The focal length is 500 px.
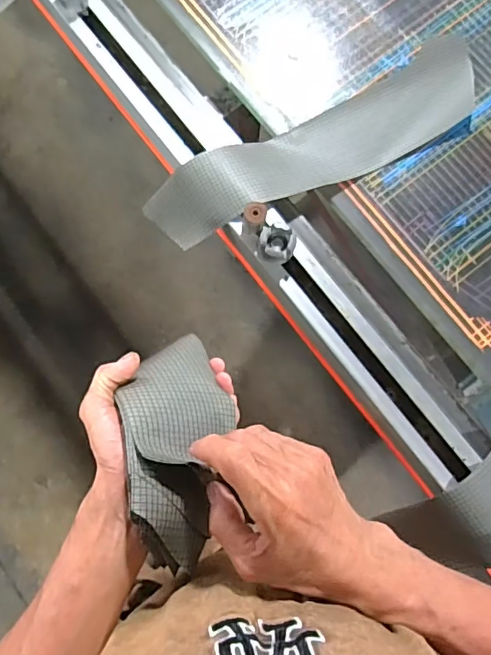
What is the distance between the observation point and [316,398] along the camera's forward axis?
122.8 centimetres

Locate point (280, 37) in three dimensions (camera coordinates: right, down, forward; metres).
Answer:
(0.041, -0.349, 0.605)

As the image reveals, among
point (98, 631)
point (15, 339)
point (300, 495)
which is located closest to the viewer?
point (300, 495)

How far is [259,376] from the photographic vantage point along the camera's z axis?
4.047 ft

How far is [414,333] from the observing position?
783 millimetres

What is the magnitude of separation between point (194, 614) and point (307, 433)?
93.1 centimetres

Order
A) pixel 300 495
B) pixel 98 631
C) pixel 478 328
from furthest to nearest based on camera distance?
pixel 478 328, pixel 98 631, pixel 300 495

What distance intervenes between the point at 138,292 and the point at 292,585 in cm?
101.8

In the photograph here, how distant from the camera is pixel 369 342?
20.60 inches

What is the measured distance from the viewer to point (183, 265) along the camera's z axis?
4.094 ft

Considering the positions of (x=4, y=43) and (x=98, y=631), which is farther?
(x=4, y=43)

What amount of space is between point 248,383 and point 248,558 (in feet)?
3.011

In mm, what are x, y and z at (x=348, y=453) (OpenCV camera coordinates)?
(244, 301, 1222)

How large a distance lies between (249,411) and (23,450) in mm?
552

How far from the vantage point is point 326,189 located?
57.4cm

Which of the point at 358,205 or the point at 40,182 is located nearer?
the point at 358,205

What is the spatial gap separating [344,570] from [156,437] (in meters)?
0.147

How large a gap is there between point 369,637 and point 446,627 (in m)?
0.064

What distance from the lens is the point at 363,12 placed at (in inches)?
24.11

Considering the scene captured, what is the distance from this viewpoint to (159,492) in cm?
33.7

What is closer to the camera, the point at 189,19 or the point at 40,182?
the point at 189,19

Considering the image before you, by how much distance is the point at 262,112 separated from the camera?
0.588 m

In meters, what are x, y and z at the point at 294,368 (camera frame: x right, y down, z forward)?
(0.116, 0.099, 1.230)
